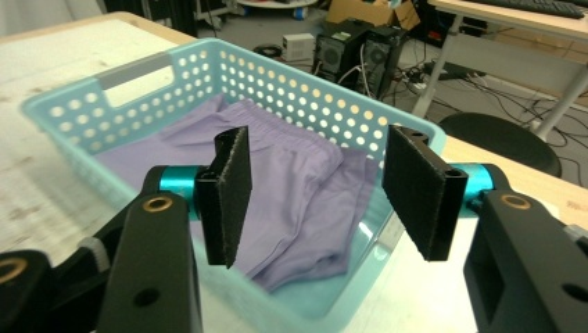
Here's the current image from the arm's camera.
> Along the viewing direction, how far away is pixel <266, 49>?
About 2124 millimeters
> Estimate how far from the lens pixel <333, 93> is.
About 307 millimeters
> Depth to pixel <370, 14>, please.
About 2191 millimeters
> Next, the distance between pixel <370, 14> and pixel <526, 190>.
About 2180 millimeters
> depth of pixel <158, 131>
About 348 millimeters
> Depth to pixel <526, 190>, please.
About 352 millimeters
